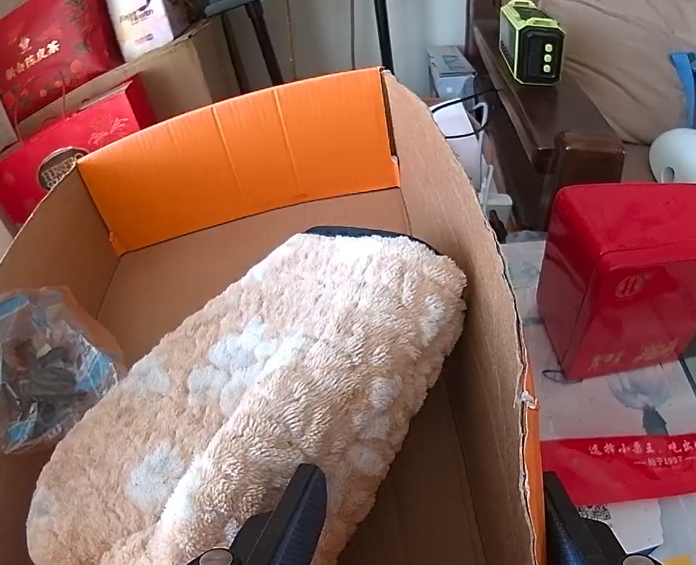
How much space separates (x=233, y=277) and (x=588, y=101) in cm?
44.7

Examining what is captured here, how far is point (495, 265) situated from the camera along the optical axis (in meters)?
0.13

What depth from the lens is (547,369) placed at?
293 millimetres

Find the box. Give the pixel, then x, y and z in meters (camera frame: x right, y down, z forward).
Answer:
(263, 142), at (-0.060, -0.098, 0.300)

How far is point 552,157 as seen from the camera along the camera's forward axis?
1.313ft

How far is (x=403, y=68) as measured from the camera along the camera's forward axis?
1026 mm

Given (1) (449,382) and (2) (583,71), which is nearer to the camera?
(1) (449,382)

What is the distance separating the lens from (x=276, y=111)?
0.29 m

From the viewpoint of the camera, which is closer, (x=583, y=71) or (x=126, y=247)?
(x=126, y=247)

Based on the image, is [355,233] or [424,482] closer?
[424,482]

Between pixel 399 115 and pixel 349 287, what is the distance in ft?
0.49

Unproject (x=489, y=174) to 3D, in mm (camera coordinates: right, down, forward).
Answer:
(180, -147, 563)

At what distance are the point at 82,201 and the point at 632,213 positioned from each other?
38.0 cm

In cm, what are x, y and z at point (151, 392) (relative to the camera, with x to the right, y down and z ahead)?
(-9.4, 4.7, 19.3)

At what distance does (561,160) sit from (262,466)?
0.39 metres

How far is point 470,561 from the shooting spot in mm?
143

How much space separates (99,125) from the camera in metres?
0.60

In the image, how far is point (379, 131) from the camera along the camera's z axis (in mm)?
296
